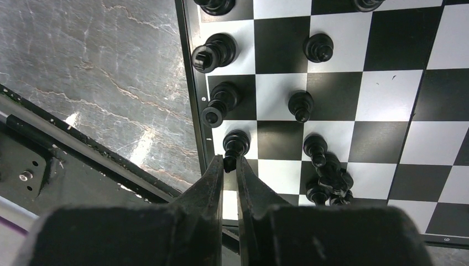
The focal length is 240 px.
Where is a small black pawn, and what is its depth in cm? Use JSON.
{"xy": [318, 45], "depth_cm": 12.9}
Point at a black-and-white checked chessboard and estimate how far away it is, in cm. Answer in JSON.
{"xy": [388, 90], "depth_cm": 14.1}
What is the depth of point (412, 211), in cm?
17.6
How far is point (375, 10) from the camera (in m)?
0.125
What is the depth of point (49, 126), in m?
0.228
